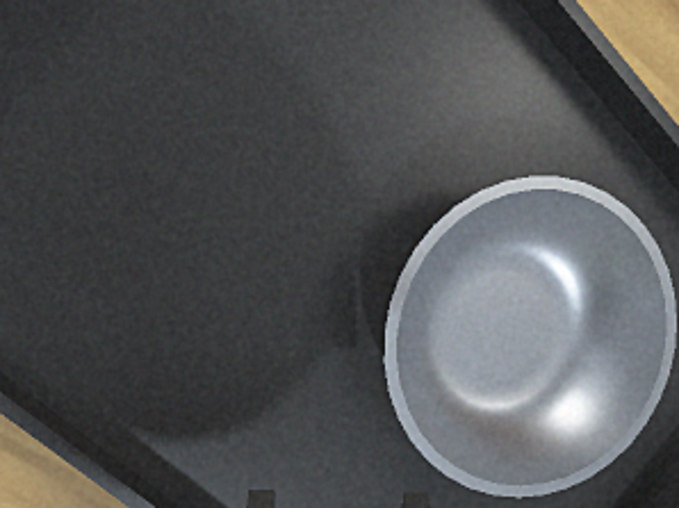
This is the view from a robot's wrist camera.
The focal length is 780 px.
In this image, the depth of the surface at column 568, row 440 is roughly 8 in.
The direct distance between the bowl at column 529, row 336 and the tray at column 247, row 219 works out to 3 in.
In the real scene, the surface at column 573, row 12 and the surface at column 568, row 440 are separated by 4 in, point to point.
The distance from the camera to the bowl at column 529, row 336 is 8 in.
